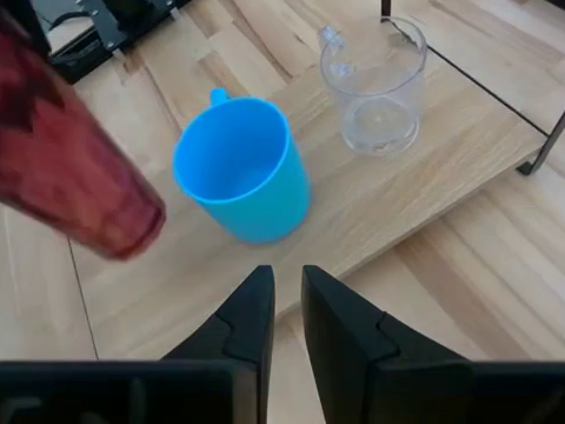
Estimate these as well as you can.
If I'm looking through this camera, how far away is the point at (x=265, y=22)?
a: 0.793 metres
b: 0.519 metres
b
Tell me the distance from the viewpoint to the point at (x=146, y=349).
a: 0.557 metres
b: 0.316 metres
b
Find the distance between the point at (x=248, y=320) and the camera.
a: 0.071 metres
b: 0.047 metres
a
